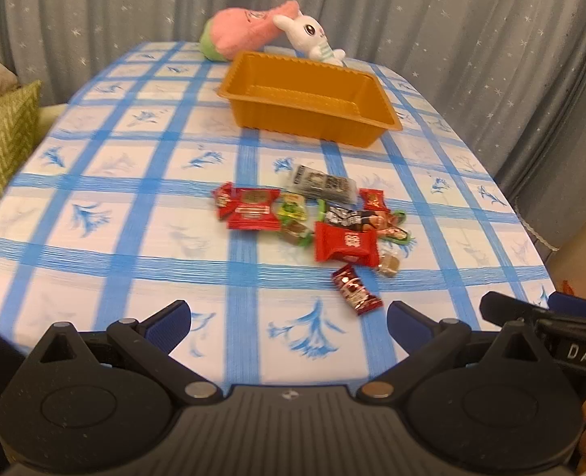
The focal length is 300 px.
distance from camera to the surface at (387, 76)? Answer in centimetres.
Approx. 75.1 centimetres
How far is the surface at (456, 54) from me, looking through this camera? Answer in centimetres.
Approx. 79.0 centimetres
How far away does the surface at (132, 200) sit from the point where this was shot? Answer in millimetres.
Approx. 303 millimetres
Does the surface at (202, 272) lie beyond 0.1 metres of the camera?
Yes
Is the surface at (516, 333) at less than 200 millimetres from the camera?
Yes
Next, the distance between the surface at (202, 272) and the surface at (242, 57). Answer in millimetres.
Approx. 406 millimetres
